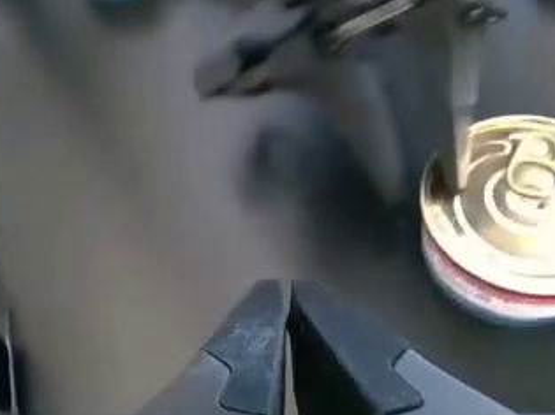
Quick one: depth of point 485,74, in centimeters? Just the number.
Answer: 33.7
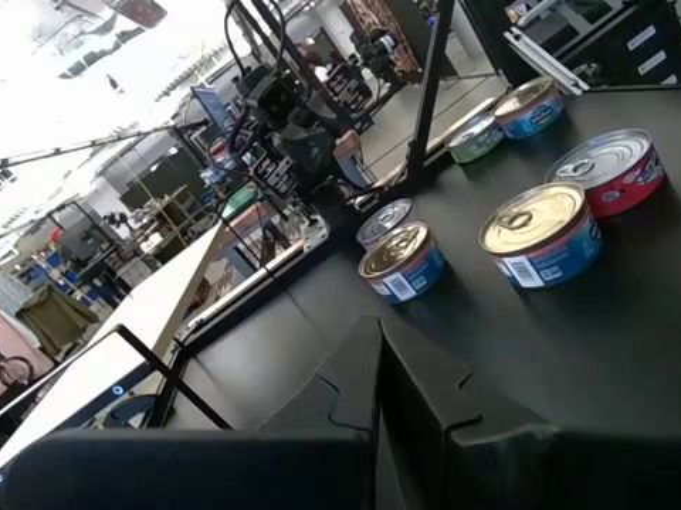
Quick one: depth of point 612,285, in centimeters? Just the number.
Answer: 30.7
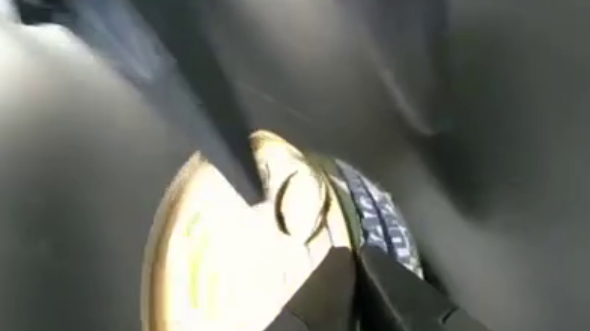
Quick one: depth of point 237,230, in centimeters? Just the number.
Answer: 13.4
